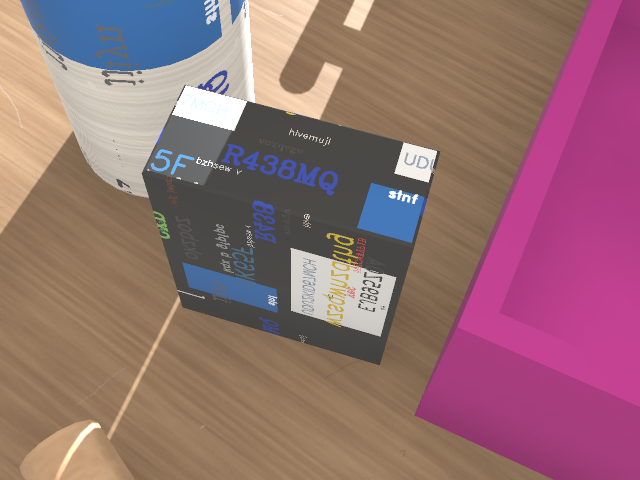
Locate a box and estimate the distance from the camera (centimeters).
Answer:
(287, 219), 19.4 centimeters

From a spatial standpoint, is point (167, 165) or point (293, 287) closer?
point (167, 165)

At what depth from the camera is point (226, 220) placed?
0.203 meters

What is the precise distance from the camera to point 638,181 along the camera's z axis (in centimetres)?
29.5

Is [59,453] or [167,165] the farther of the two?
[59,453]

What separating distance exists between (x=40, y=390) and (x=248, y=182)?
4.42 inches

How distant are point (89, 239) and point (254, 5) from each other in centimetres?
12.5

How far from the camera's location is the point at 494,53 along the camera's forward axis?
32.6cm

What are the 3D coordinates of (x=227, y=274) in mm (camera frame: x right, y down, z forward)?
(-27, 10, 233)

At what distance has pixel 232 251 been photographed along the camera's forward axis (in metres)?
0.218

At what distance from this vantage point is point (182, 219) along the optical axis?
0.210 meters

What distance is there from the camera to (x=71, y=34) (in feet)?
0.700

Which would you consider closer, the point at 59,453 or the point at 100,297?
the point at 59,453

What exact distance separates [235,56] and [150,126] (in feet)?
0.112

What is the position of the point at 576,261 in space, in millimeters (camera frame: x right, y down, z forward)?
(90, 8, 278)

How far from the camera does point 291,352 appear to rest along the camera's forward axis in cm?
26.3

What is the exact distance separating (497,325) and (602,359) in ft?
0.082

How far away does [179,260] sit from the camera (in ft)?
0.769
